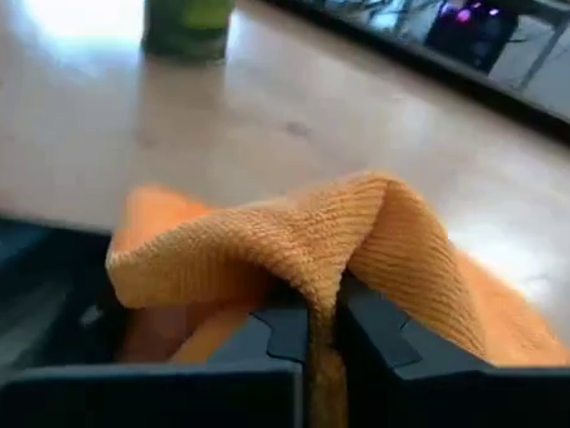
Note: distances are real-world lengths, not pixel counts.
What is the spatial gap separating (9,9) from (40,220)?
0.30 m

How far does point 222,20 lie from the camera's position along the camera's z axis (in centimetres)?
32.3

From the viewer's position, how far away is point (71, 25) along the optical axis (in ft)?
1.28

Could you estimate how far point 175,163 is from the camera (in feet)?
0.87

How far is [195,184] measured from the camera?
0.25m

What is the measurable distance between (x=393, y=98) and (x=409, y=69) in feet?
0.33

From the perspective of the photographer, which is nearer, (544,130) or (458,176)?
(458,176)

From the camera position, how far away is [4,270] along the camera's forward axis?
179 mm

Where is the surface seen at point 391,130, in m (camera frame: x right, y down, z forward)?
(0.095, -0.074, 0.360)

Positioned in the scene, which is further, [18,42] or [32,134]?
[18,42]

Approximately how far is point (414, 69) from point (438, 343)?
47.7 cm

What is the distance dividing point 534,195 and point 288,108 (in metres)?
0.21

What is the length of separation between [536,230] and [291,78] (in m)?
0.25

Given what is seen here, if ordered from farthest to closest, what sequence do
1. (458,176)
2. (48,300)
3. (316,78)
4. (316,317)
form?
(316,78) > (458,176) > (48,300) > (316,317)

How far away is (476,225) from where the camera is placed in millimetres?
279

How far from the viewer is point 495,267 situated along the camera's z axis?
25.0 cm

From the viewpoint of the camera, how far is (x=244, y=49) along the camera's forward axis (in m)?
0.43

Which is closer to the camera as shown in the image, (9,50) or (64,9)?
(9,50)

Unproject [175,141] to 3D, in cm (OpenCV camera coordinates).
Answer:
(-7.6, -5.0, 28.3)

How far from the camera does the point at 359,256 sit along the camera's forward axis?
0.10 metres

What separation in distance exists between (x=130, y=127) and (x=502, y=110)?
1.238ft

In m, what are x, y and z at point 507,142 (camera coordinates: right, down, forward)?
(0.216, -0.069, 0.390)

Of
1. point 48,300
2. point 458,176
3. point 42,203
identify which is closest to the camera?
point 48,300
